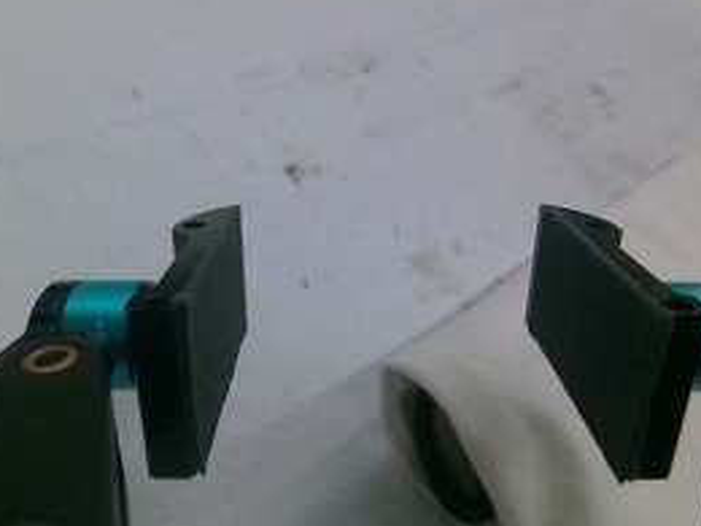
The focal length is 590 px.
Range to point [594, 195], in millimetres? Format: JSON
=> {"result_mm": 232}
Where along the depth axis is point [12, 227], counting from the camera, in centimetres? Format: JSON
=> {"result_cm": 14.5}
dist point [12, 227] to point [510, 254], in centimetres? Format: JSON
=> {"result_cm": 14.8}
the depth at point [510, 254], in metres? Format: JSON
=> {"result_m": 0.196}
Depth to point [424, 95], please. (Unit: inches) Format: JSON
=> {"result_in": 9.5}
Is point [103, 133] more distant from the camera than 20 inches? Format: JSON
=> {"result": false}
